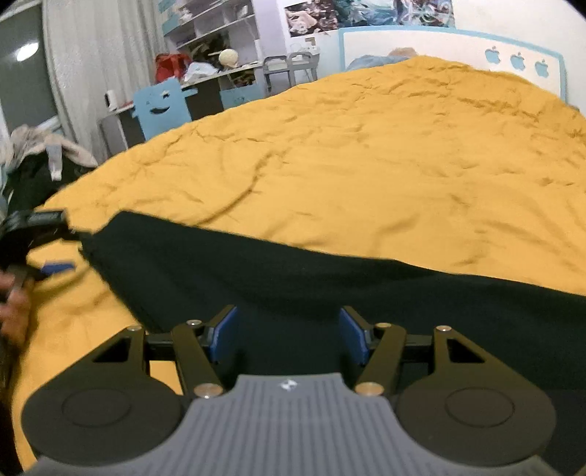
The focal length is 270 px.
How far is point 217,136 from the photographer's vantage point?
67.4 cm

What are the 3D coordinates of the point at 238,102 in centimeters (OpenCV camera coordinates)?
(-42.2, -113.7, 195.4)

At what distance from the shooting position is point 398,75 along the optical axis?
3.412 ft

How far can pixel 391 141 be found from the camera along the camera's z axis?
533mm

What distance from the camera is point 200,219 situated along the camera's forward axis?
371mm

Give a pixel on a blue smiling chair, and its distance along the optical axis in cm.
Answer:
(160,106), 172.6 cm

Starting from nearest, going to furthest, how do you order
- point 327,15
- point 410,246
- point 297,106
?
point 410,246
point 297,106
point 327,15

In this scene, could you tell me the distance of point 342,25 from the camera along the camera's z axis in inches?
61.25

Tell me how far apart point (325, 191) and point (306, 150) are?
0.189 meters

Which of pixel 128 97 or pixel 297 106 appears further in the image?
pixel 128 97

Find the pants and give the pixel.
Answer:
[329,293]

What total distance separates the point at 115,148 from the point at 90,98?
26.25 inches

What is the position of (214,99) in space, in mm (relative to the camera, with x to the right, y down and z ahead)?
(-698, -1322, 2171)

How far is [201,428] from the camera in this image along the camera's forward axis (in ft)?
0.152

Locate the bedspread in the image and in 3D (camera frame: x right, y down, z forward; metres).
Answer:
[366,164], at (0.127, -0.137, 0.441)

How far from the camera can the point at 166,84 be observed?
1.670m

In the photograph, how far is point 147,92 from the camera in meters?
1.616

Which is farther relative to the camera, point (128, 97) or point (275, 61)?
point (128, 97)

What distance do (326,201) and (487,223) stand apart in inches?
8.55

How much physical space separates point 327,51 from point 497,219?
2.090 metres
